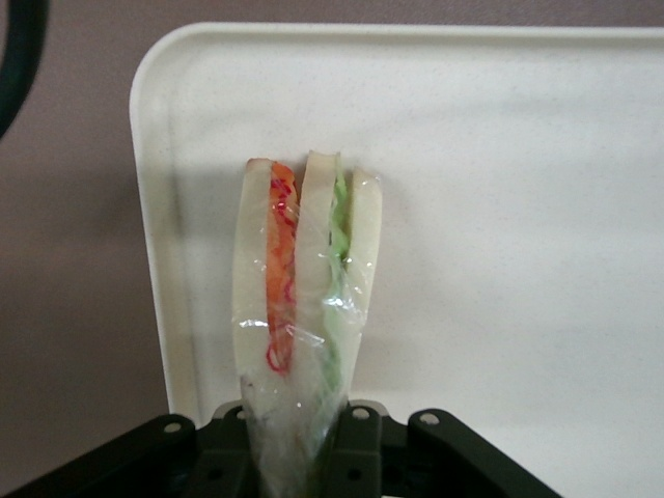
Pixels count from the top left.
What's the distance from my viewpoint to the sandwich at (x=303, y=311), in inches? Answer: Around 4.6 in.
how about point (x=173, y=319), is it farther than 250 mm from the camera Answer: No.
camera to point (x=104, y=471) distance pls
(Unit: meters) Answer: Around 0.094 m.
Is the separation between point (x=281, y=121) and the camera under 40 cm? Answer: Yes.
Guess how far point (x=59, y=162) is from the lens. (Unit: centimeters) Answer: Around 17.5 cm.
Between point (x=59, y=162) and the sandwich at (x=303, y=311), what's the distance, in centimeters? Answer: Around 13.8 cm.
